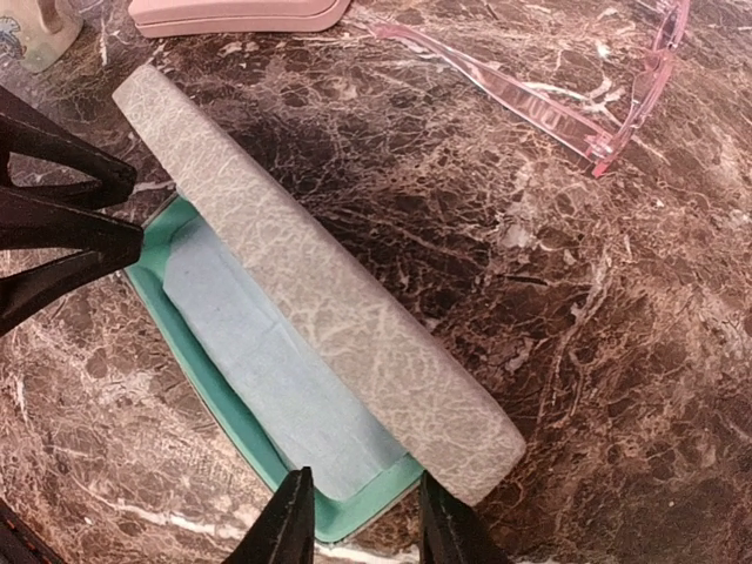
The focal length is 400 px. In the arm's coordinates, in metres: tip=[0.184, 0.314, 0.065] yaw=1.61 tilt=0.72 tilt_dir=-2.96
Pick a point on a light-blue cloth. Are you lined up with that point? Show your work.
Light-blue cloth: at (320, 428)
Where the gripper would land if lowered vertically: (384, 456)
Offset right in the picture: about -0.025 m
Offset up in the picture: about 0.010 m
Picture right, in the arm's axes = (cos(yaw), sin(yaw)) = (cos(1.61), sin(1.61)) = (-0.039, 0.999)
Picture up, in the arm's axes = (-sin(yaw), cos(yaw)) = (-0.999, -0.039)
Move = offset right * picture right + offset up * picture up = -0.025 * (-0.039, 0.999) + 0.010 * (-0.999, -0.039) = (-0.009, -0.025) m
Goal = tip + move = (0.184, 0.314) + (-0.009, -0.025) = (0.175, 0.289) m
Distance to move = sqrt((-0.009)^2 + (-0.025)^2) = 0.027 m
Lined up (within 0.02 m)? 0.027 >= 0.02, so no
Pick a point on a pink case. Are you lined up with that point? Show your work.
Pink case: at (160, 18)
Where the gripper would land if lowered vertically: (384, 456)
Offset right in the picture: about -0.143 m
Offset up in the picture: about 0.255 m
Picture right, in the arm's axes = (cos(yaw), sin(yaw)) = (cos(1.61), sin(1.61)) = (-0.039, 0.999)
Picture up, in the arm's axes = (-sin(yaw), cos(yaw)) = (-0.999, -0.039)
Move = offset right * picture right + offset up * picture up = -0.143 * (-0.039, 0.999) + 0.255 * (-0.999, -0.039) = (-0.249, -0.153) m
Goal = tip + move = (0.184, 0.314) + (-0.249, -0.153) = (-0.065, 0.161) m
Distance to move = sqrt((-0.249)^2 + (-0.153)^2) = 0.292 m
Lined up (within 0.02 m)? 0.292 >= 0.02, so no
